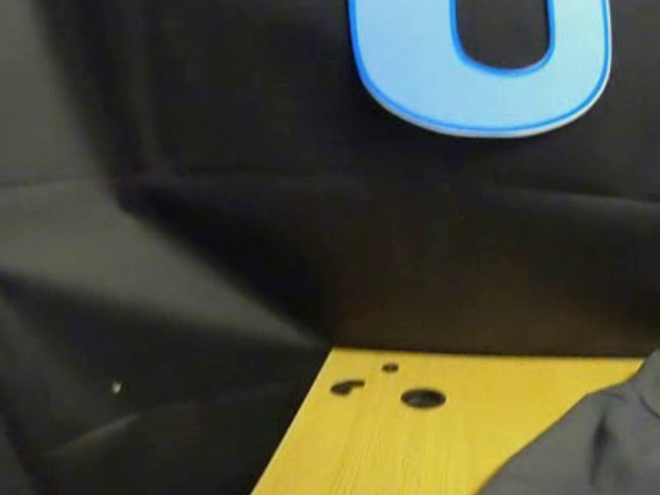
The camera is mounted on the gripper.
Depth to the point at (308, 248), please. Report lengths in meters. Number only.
0.638
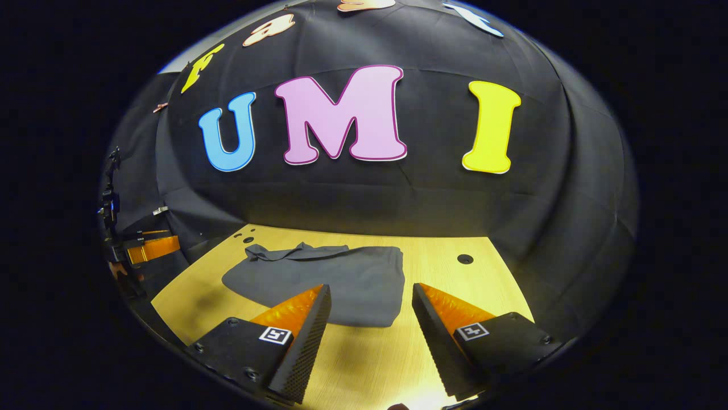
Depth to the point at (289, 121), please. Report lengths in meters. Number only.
0.434
